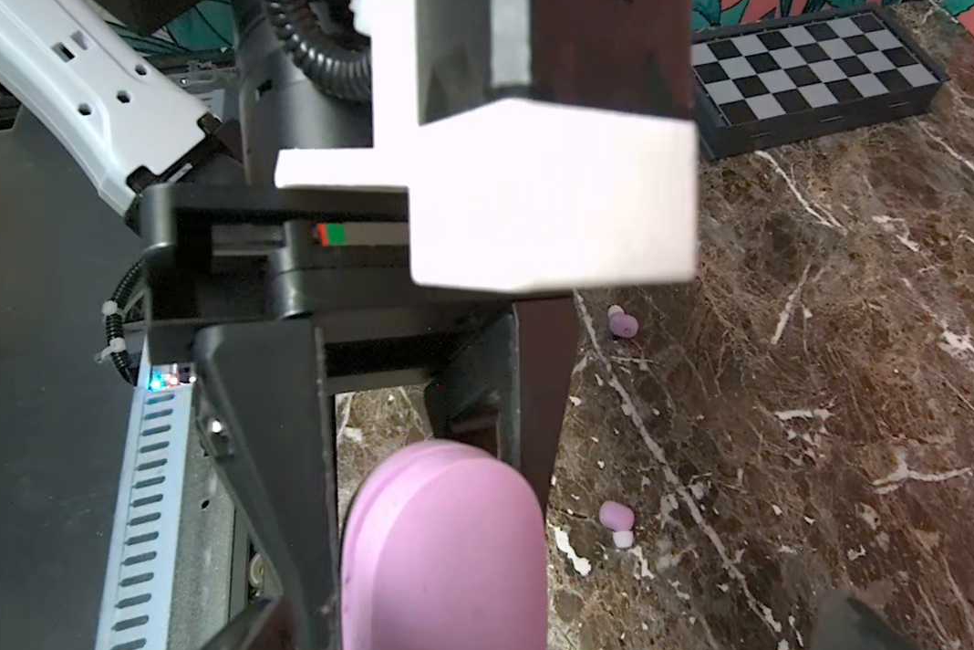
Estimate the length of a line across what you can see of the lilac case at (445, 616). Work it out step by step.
Real size ≈ 4.1 cm
Endpoints: (342, 616), (547, 616)
Size in pixels = 547 - 342 = 205 px
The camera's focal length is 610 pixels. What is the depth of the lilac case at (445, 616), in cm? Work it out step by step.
Distance = focal length × real size / size in pixels = 610 × 4.1 / 205 = 12.2 cm
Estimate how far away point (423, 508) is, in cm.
11.7
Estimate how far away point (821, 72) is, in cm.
58.6
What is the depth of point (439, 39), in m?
0.078
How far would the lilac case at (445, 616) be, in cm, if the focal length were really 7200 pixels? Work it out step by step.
Distance = focal length × real size / size in pixels = 7200 × 4.1 / 205 = 144.0 cm
